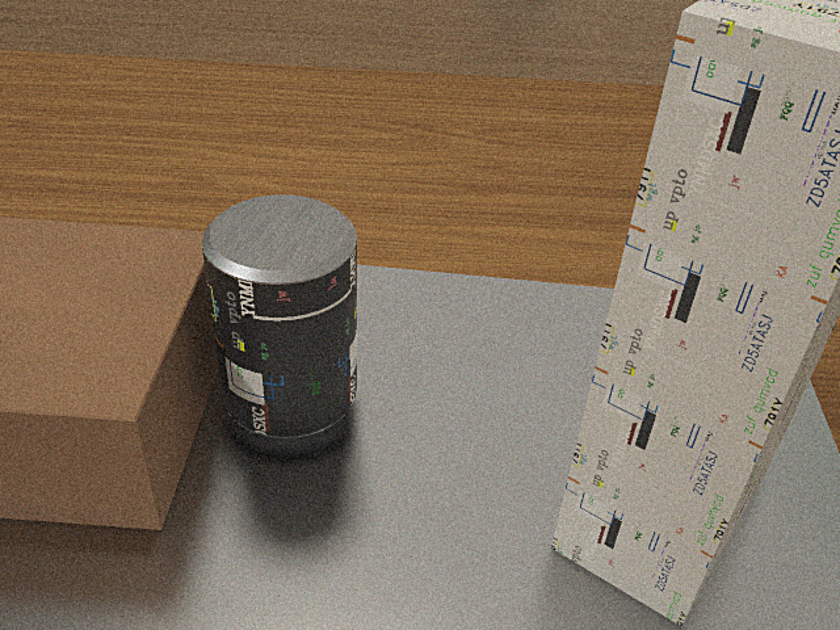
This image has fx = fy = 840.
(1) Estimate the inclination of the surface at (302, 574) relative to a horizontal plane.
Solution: 0°
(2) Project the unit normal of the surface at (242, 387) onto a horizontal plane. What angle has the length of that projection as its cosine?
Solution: 0°
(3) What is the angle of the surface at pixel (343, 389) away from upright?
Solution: 0°
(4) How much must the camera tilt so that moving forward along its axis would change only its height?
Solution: 51°
